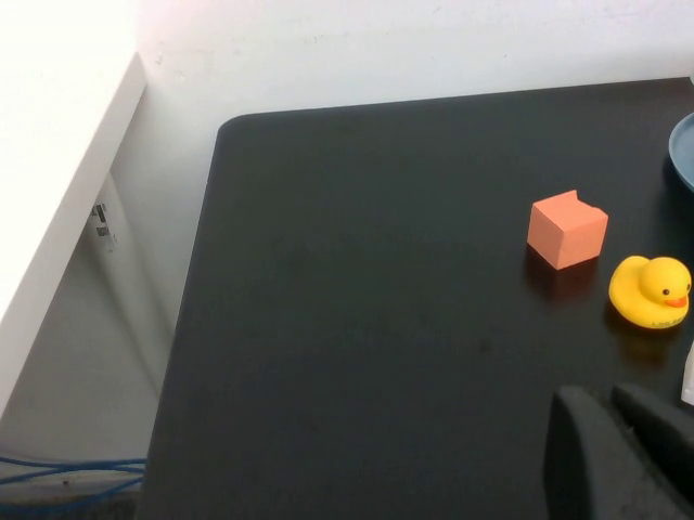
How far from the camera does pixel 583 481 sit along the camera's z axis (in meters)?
0.091

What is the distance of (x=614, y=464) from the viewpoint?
0.087 metres

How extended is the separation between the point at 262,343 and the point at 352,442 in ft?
0.326

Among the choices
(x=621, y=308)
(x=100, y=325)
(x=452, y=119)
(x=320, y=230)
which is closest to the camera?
(x=621, y=308)

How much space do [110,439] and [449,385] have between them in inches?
34.26

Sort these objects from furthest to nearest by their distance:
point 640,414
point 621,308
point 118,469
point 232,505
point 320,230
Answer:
point 118,469
point 320,230
point 621,308
point 232,505
point 640,414

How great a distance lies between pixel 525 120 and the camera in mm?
645

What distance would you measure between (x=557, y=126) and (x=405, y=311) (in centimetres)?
29.1

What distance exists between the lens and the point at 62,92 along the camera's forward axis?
601 millimetres

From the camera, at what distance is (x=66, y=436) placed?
1097mm

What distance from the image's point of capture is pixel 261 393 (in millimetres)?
408

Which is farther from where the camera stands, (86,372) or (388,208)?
(86,372)

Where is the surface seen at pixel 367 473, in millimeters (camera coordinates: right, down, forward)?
(9, 114, 361)

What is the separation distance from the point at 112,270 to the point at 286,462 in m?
0.459

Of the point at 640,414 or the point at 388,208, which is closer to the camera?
the point at 640,414

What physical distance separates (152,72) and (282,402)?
1.378ft

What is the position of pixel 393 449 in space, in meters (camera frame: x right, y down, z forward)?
(0.024, 0.103, 0.372)

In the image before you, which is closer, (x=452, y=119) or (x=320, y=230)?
(x=320, y=230)

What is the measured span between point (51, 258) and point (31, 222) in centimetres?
2.9

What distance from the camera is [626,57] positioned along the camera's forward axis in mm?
684

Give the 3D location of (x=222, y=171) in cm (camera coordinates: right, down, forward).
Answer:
(-11.7, -8.8, 61.1)

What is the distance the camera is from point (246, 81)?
2.238ft

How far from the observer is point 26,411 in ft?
3.428
